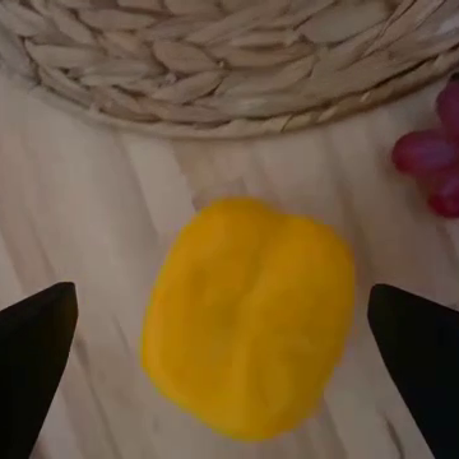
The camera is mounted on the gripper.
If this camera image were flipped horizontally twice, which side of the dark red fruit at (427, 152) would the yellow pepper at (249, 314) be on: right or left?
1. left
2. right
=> 1.
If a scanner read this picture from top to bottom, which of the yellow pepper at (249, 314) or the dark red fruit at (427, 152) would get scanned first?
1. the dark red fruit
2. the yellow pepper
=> 1.
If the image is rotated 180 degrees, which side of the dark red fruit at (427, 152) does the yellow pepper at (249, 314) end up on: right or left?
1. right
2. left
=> 1.
